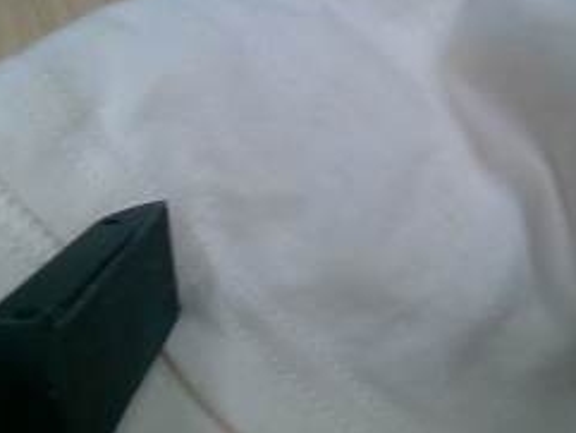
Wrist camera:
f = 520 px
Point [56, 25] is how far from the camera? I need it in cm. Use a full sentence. Along the camera's viewing axis, point [56, 25] is 17.0 centimetres out.
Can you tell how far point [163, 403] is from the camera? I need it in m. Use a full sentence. The camera is separated from point [163, 403] by 0.097 metres.
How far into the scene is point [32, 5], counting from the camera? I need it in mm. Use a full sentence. Relative to the camera, point [32, 5] sits at a depth of 174 millimetres.
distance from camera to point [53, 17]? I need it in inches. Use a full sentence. The distance between the lens and point [53, 17] is 6.7 inches.
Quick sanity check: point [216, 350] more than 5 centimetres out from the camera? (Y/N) Y.
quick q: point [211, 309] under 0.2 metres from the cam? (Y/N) Y.
